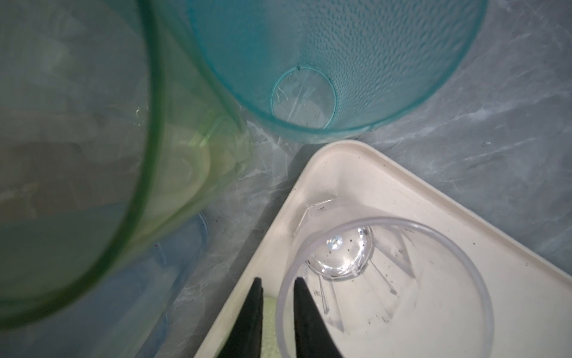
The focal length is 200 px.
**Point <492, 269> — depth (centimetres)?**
16.1

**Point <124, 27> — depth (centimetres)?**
17.2

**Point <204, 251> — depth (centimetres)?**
18.1

